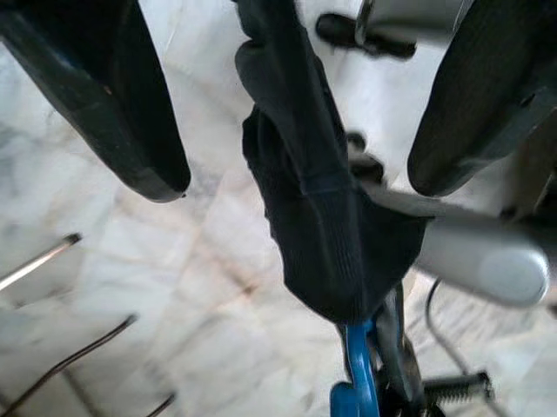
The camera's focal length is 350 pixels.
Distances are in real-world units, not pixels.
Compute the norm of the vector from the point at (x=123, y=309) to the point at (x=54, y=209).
Estimated: 373 millimeters.
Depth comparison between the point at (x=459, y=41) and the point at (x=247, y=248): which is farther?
Farther: the point at (x=247, y=248)
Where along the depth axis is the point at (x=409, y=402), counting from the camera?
250 millimeters or so.
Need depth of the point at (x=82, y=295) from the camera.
1064 millimeters.
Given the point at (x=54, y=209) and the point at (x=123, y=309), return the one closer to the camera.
Looks like the point at (x=54, y=209).
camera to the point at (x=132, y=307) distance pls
1114 millimeters from the camera.
